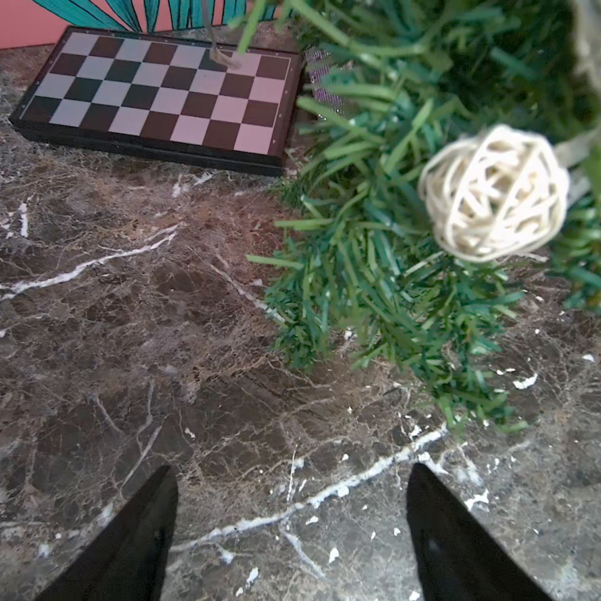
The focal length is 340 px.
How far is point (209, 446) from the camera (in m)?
0.250
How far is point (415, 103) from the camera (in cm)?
8.7
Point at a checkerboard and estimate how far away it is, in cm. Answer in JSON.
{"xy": [126, 92], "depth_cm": 35.0}
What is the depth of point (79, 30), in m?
0.389
